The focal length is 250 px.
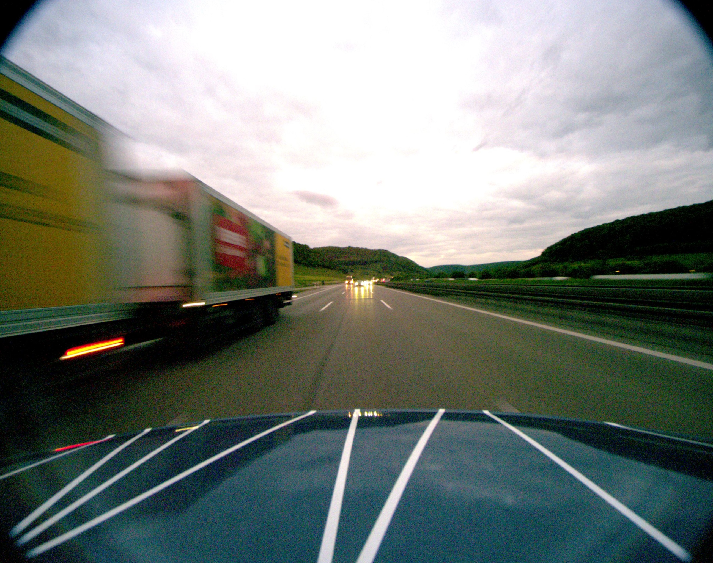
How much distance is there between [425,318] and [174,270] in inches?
326

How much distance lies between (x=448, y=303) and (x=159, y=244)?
48.4 ft

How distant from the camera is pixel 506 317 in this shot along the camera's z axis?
392 inches

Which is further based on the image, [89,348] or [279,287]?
[279,287]

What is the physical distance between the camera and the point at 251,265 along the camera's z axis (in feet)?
24.8

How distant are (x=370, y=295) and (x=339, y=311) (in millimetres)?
13148

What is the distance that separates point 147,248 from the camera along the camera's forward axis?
489 cm

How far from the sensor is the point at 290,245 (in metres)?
12.0

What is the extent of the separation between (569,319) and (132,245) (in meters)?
12.2

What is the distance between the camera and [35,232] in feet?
8.25

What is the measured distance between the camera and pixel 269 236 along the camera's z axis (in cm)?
916

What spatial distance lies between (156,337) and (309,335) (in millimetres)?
3824

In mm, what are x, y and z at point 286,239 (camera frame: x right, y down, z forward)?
(-3203, -2009, 11188)

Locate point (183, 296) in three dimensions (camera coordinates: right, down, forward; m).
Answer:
(-3.48, 0.24, 5.01)

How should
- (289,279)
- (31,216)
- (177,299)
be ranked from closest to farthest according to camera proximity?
(31,216) → (177,299) → (289,279)

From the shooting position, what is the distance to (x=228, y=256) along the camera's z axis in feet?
20.3

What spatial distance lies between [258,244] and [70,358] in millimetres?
5494

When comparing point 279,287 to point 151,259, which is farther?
point 279,287

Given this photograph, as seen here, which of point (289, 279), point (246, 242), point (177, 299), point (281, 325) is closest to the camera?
point (177, 299)

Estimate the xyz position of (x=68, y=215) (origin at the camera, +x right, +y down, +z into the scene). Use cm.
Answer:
(-324, -77, 280)

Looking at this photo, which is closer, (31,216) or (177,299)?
(31,216)

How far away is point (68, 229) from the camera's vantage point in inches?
110

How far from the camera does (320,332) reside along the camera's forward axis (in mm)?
8332
